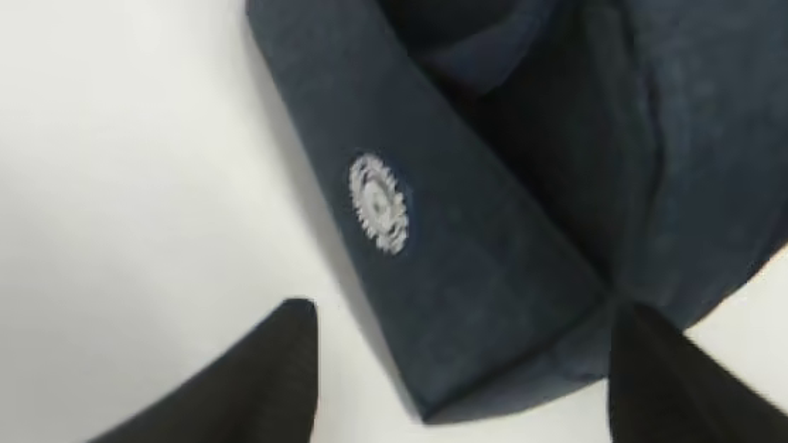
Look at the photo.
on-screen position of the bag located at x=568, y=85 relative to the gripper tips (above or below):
above
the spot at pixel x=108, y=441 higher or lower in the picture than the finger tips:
lower
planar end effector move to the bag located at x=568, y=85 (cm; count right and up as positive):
(+2.2, +3.3)
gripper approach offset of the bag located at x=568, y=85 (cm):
4.9
